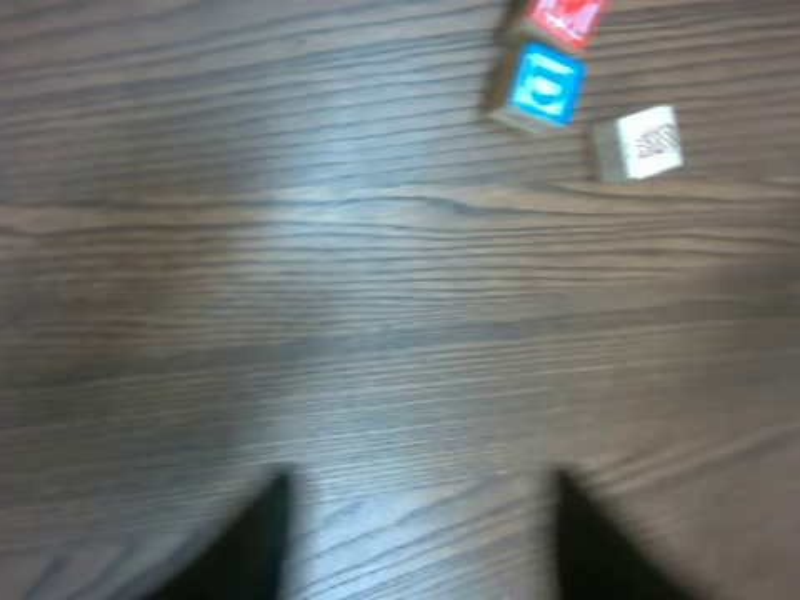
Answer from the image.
What lateral and vertical jog brings the TCP onto the line toward the blue-print block located at (542, 87)?
Just 59mm to the right and 52mm up.

What lateral and vertical jog brings the TCP onto the line toward the green-print block located at (642, 142)?
Just 113mm to the right and 26mm up.

Does the TCP fall short of the green-print block located at (642, 142) after 400mm along its heading? (yes/no)
No

The blue-print block located at (542, 87): how far in front of the fingers, along the direction the hand points?
Roughly 194mm ahead of the tips.

